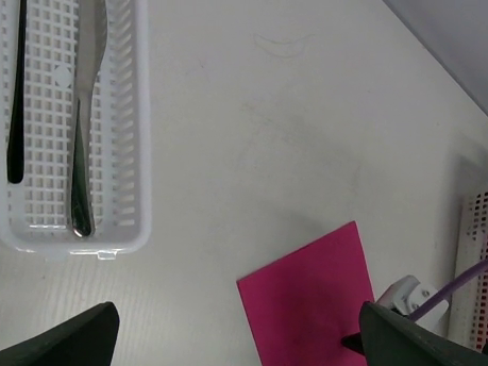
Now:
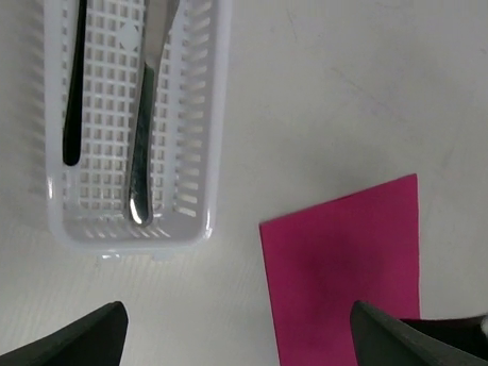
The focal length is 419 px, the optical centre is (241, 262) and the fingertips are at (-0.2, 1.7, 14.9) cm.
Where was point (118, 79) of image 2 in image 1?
[55, 110]
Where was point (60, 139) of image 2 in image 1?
[4, 160]
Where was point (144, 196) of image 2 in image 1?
[84, 209]
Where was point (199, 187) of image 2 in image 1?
[135, 198]
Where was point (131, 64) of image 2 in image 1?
[66, 98]
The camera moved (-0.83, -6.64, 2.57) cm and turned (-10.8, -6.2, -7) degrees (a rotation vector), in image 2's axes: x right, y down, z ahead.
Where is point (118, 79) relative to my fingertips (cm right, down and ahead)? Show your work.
Match in image 1: (55, 110)
Lens distortion: small
With the camera's turn undone = (55, 110) rotated by (10.8, 6.2, 7) degrees = (118, 1)
Parallax in y = 1 - 79 = -78 px
Pixels from centre = 1 - 262 = -261 px
Depth = (focal length · move down - pixels from centre · move ahead) / parallax = (419 · (-6.64) - (-261) · 2.57) / (-78) = (-2782.16 - (-670.77)) / (-78) = -2111.39 / (-78) = 27.1 cm
Right of the camera ≈ -8.1 cm
Down from the camera ≈ -11.9 cm
Offset = (right, down, depth) - fingertips = (-8.1, -11.9, 27.1) - (-0.2, 1.7, 14.9) = (-7.9, -13.6, 12.2) cm
If I closed now, would that point be between the fingertips? no
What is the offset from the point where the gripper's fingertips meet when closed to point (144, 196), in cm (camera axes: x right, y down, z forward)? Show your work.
Match in image 1: (84, 209)
Lens distortion: small
With the camera's turn undone = (84, 209) rotated by (10.8, 6.2, 7) degrees = (140, 113)
Parallax in y = 113 - 196 = -83 px
Pixels from centre = 113 - 262 = -149 px
Depth = (focal length · move down - pixels from centre · move ahead) / parallax = (419 · (-6.64) - (-149) · 2.57) / (-83) = (-2782.16 - (-382.93)) / (-83) = -2399.23 / (-83) = 28.9 cm
Right of the camera = (x - centre x) · depth / focal length = (144 - 241) · 28.9 / 419 = -6.7 cm
Down from the camera = (y - centre y) · depth / focal length = (196 - 262) · 28.9 / 419 = -4.6 cm
Offset = (right, down, depth) - fingertips = (-6.7, -4.6, 28.9) - (-0.2, 1.7, 14.9) = (-6.5, -6.3, 14.0) cm
If I closed now, would that point be between the fingertips? no
